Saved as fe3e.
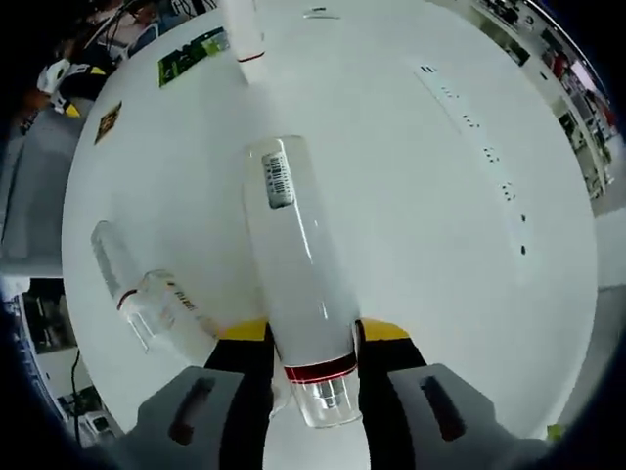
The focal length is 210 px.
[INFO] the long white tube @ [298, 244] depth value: 9.2 centimeters
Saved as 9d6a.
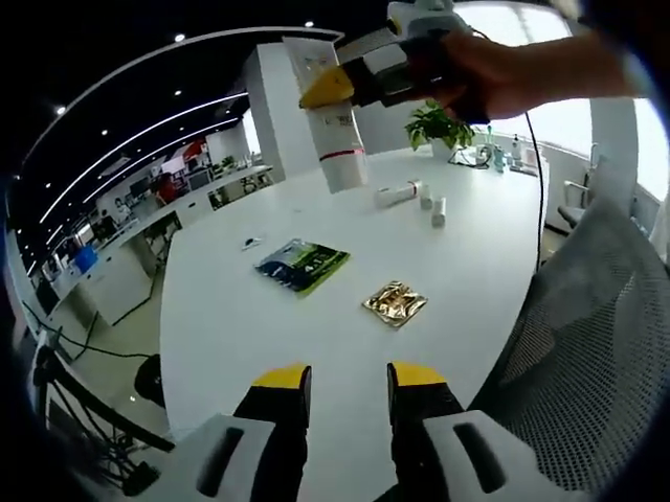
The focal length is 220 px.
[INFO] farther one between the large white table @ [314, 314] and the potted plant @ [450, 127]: the potted plant
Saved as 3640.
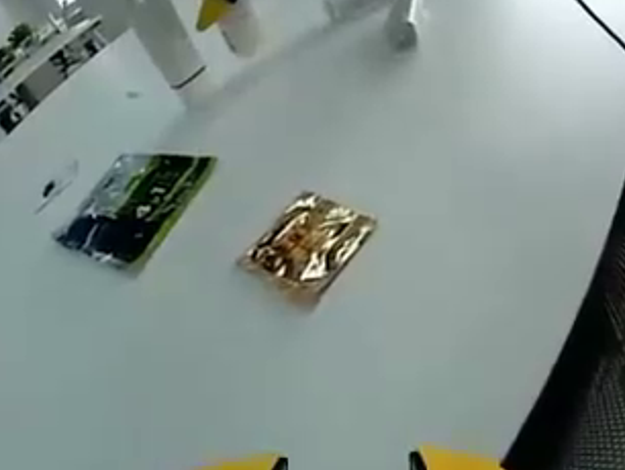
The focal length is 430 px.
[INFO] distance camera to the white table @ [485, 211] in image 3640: 21.6 centimeters
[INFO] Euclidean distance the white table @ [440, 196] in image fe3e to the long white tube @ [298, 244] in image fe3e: 11.6 centimeters
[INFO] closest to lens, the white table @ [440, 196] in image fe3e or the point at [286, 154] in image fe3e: the point at [286, 154] in image fe3e
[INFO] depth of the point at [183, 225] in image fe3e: 13.5 centimeters
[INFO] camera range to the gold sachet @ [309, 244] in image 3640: 24.5 centimeters
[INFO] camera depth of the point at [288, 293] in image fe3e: 8.9 centimeters
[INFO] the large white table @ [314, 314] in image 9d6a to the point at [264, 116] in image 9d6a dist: 297.5 centimeters
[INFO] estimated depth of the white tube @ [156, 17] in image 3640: 35.6 centimeters
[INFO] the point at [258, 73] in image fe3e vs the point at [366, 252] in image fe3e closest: the point at [366, 252] in image fe3e
